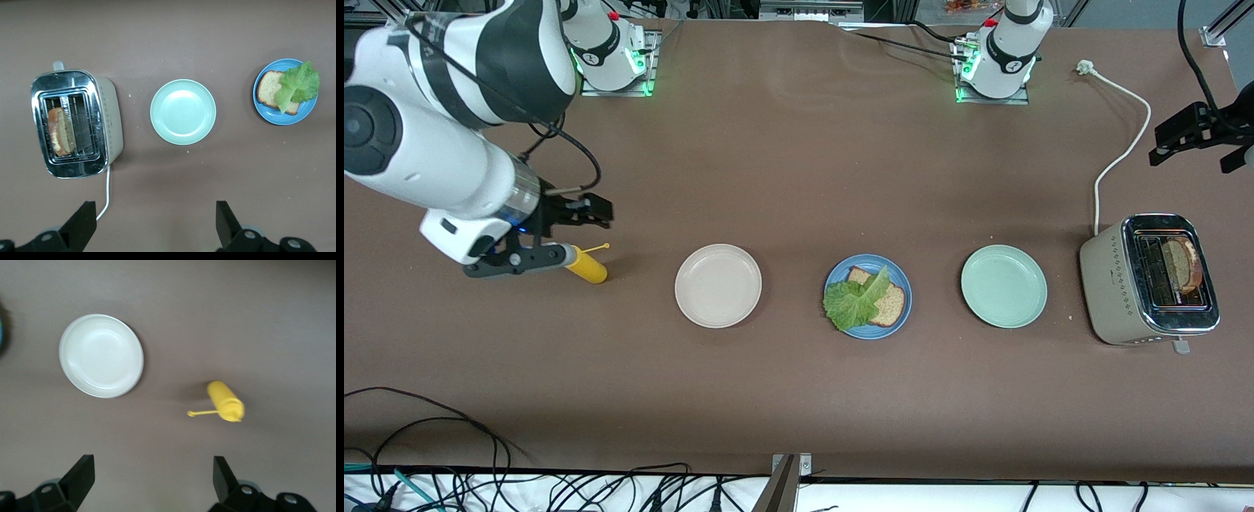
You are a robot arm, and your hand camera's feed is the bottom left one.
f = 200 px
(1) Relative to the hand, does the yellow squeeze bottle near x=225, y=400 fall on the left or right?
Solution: right
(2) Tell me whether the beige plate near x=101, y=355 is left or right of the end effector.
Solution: left
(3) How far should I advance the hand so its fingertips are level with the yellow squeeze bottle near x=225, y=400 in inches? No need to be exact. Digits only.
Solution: 9
